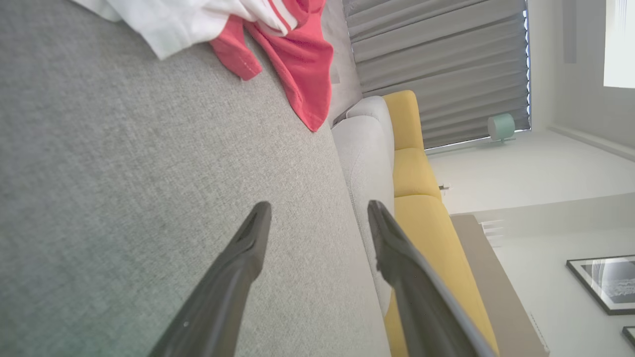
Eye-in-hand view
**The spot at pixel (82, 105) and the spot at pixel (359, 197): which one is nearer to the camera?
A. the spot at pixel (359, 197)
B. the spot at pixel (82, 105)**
B. the spot at pixel (82, 105)

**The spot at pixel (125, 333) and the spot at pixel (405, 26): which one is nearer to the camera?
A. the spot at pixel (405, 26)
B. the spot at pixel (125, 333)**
B. the spot at pixel (125, 333)

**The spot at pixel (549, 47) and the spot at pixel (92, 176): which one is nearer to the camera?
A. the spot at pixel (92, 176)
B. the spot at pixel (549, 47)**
A. the spot at pixel (92, 176)

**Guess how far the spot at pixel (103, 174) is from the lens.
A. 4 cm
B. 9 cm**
B. 9 cm

